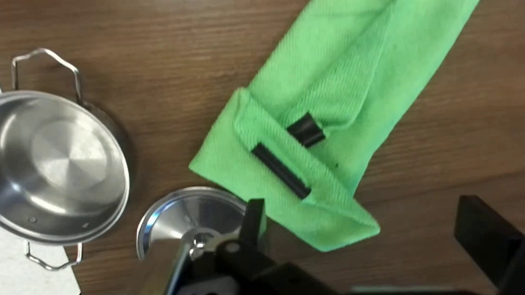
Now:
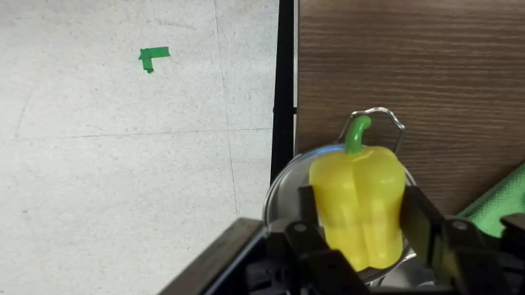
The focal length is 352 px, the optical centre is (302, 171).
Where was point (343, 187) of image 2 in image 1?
out of view
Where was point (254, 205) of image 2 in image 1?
hidden
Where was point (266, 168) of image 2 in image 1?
hidden
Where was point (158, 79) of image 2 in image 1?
hidden
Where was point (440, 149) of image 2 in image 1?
[157, 89]
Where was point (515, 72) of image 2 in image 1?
out of view
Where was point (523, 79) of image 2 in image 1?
[211, 2]
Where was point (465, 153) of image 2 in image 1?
[184, 90]
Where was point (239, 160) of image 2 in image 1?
hidden
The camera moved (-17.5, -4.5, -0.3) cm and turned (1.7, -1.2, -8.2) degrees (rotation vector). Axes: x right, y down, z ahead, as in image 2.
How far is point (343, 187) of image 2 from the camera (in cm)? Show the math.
Match in image 1: out of view, so can't triangulate
Depth by eye ≈ 15.6 cm
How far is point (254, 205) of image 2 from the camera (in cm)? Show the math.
Match in image 1: hidden, so can't triangulate
Depth by eye ≈ 97.4 cm
